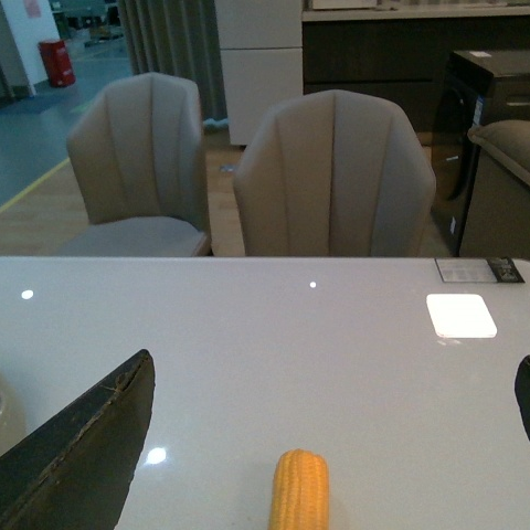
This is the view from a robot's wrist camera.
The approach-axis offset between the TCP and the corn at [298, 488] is 155 millimetres.
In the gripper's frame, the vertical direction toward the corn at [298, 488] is down.
